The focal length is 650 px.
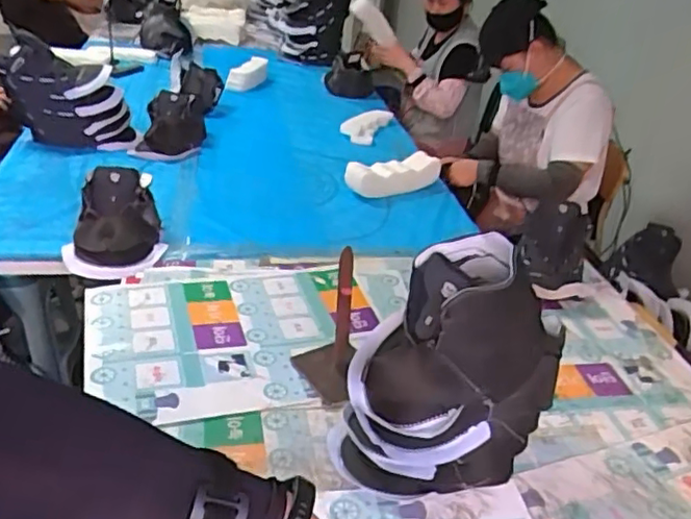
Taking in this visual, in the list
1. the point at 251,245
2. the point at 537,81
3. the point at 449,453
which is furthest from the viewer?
the point at 537,81

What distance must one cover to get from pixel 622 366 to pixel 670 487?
0.956 feet

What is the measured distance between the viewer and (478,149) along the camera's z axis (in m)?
2.387

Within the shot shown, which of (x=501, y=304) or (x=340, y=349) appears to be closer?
(x=501, y=304)

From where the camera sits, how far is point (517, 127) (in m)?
2.263

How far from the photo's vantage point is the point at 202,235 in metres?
1.484

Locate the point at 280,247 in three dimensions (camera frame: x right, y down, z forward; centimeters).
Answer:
(-14.3, -2.6, 144.0)

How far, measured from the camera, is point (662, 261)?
189.1cm

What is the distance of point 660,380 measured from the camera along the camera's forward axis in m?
1.201

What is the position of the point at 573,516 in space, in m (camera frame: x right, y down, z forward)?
(0.312, 0.351, 0.893)

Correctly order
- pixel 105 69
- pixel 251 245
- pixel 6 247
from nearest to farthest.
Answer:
pixel 6 247 → pixel 251 245 → pixel 105 69

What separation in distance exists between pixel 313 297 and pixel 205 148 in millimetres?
843

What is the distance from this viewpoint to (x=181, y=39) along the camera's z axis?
2.501m

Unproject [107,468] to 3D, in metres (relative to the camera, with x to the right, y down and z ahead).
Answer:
(-0.137, 0.120, 0.375)

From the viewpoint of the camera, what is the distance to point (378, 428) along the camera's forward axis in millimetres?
874

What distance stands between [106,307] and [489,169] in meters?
1.306

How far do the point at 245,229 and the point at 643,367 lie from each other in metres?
0.878

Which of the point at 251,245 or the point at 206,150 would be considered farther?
the point at 206,150

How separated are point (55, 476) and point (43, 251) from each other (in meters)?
1.079

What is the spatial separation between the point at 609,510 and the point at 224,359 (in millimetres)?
635

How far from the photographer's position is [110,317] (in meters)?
1.170

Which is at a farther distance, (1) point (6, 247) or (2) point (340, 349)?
(1) point (6, 247)

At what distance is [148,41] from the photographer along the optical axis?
8.547 feet
